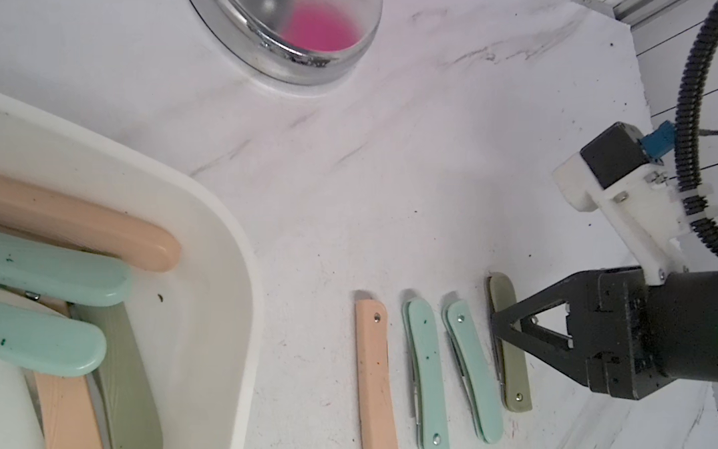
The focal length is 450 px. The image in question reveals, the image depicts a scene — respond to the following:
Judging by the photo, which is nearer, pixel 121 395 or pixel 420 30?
pixel 121 395

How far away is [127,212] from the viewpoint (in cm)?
18.5

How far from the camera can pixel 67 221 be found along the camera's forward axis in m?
0.169

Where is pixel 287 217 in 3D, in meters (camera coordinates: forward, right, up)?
(0.272, -0.044, 0.003)

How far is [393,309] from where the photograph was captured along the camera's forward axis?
30.9 centimetres

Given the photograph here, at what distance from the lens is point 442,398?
30.6cm

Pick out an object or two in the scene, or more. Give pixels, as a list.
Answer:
- shallow white plastic storage box (223, 361)

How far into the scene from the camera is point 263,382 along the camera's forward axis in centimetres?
23.4

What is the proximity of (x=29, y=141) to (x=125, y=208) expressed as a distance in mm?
45

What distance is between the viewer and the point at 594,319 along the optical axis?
29.6cm

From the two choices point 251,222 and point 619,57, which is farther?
point 619,57

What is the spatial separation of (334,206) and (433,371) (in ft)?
0.398

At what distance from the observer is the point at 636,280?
29.1 cm

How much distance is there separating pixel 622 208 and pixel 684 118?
0.170 feet

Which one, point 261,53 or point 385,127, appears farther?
point 385,127

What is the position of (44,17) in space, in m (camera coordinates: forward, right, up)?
(0.207, -0.154, 0.096)

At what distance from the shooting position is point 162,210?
0.180 meters

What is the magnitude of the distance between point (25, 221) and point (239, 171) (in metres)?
0.118
